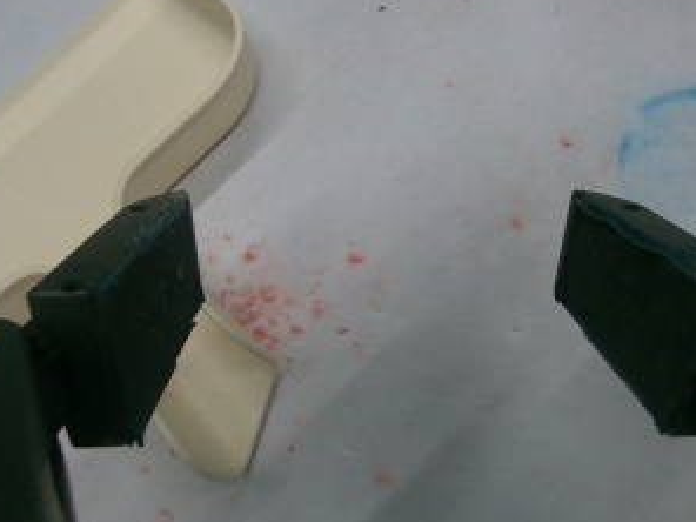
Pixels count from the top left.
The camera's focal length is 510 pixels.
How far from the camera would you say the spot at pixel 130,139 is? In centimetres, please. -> 18.3 cm
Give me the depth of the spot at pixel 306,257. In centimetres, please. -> 14.9 cm
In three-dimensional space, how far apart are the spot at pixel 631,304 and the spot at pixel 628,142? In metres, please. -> 0.081 m
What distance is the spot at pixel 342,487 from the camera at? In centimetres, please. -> 12.4 cm
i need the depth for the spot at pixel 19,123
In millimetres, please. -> 199 mm
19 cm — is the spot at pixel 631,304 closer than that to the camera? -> yep
